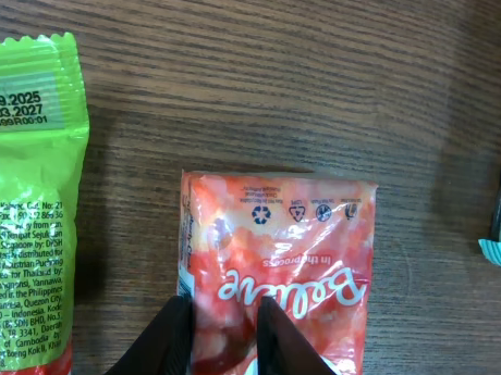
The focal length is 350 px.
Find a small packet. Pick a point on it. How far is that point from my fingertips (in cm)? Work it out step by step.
Where the fingertips would meet: at (221, 313), depth ≈ 9.5 cm
Small packet: at (277, 232), depth ≈ 8.9 cm
Forward = object depth - fingertip depth = 8.9 - 9.5 = -0.6 cm
Right of the fingertips ≈ 1.4 cm
Down from the fingertips ≈ -2.3 cm
Straight-line distance = sqrt(forward^2 + right^2 + down^2) = sqrt((-0.6)^2 + 1.4^2 + (-2.3)^2) = 2.8 cm
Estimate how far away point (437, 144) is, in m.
0.14
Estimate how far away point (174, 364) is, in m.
0.08
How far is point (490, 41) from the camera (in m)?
0.14
